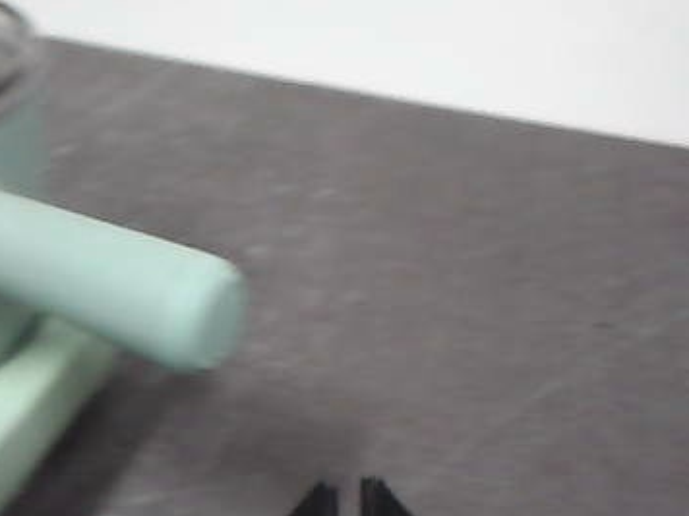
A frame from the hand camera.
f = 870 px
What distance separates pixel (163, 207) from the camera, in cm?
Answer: 51.1 cm
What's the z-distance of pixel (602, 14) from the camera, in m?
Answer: 0.662 m
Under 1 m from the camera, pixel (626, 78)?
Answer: Yes
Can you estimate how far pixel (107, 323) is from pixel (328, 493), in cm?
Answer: 12.0 cm
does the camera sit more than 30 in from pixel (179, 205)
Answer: No
